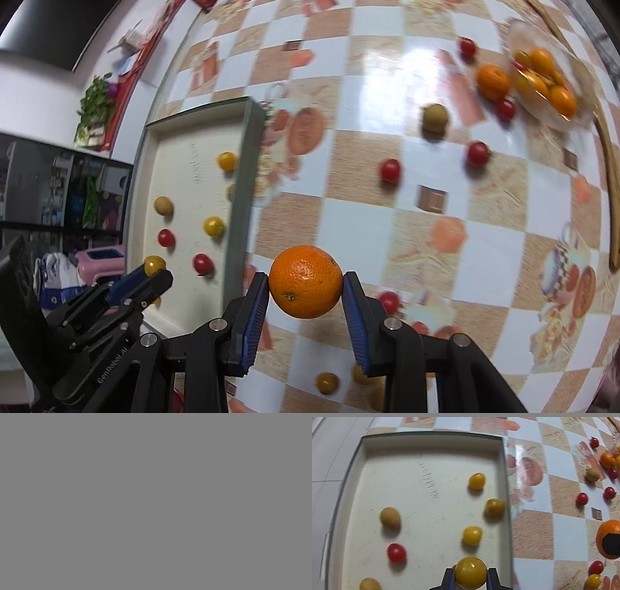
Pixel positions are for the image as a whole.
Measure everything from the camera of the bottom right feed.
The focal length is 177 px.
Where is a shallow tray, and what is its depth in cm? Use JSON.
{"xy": [505, 515], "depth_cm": 20.4}
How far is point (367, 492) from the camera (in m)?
0.210
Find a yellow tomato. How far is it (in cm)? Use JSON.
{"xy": [471, 572], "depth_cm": 11.2}
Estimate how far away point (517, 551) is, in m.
0.213
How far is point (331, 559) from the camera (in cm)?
15.8
